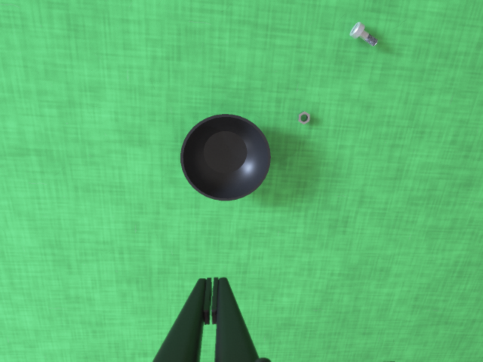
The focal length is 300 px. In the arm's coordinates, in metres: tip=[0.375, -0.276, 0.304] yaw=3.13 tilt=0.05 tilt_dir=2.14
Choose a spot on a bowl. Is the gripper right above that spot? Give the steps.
Bowl: pixel (225, 157)
Where the gripper would land: (216, 152)
Gap right in the image ~ 0.010 m
Gap up in the image ~ -0.006 m
Image right, in the arm's axes = (cos(yaw), sin(yaw)) = (cos(3.13), sin(3.13)) = (-1.000, 0.012)
Image up, in the arm's axes = (-sin(yaw), cos(yaw)) = (-0.012, -1.000)
Move = gap right * image right + gap up * image up = 0.010 * (-1.000, 0.012) + (-0.006) * (-0.012, -1.000) = (-0.010, 0.006) m
Target = tip + move = (0.375, -0.276) + (-0.010, 0.006) = (0.365, -0.270) m
Length of the move = sqrt((-0.010)**2 + 0.006**2) = 0.012 m
Lined up (within 0.02 m)? 0.012 < 0.02, so yes
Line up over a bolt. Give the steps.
Bolt: pixel (363, 34)
Where the gripper would land: (216, 152)
Gap right in the image ~ 0.158 m
Gap up in the image ~ 0.124 m
Image right, in the arm's axes = (cos(yaw), sin(yaw)) = (cos(3.13), sin(3.13)) = (-1.000, 0.012)
Image up, in the arm's axes = (-sin(yaw), cos(yaw)) = (-0.012, -1.000)
Move = gap right * image right + gap up * image up = 0.158 * (-1.000, 0.012) + 0.124 * (-0.012, -1.000) = (-0.159, -0.122) m
Target = tip + move = (0.375, -0.276) + (-0.159, -0.122) = (0.216, -0.398) m
Length of the move = sqrt((-0.159)**2 + (-0.122)**2) = 0.200 m
Lined up before the move (within 0.02 m)? 0.200 >= 0.02, so no
